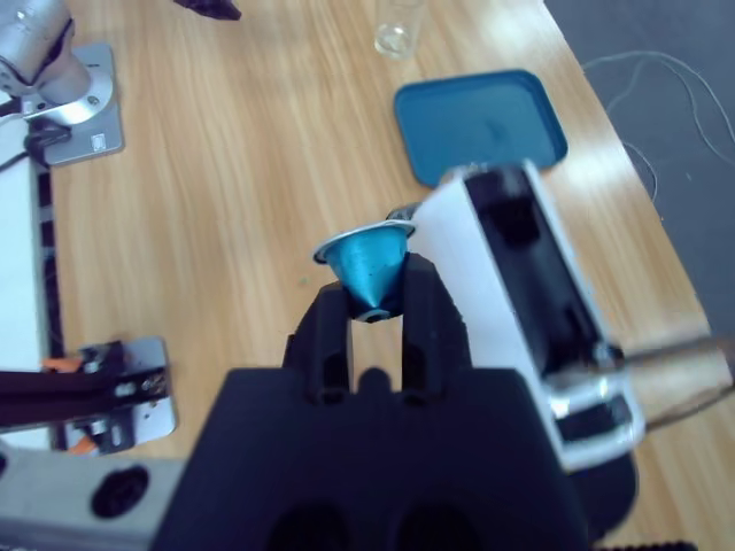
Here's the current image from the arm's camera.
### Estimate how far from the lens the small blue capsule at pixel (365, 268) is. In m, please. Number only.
0.104

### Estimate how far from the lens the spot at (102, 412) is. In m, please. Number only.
0.325

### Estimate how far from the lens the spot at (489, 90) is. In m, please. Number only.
0.516

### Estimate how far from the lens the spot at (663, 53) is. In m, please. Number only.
1.592

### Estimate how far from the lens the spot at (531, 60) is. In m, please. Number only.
0.537

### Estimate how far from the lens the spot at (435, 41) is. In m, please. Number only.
0.531

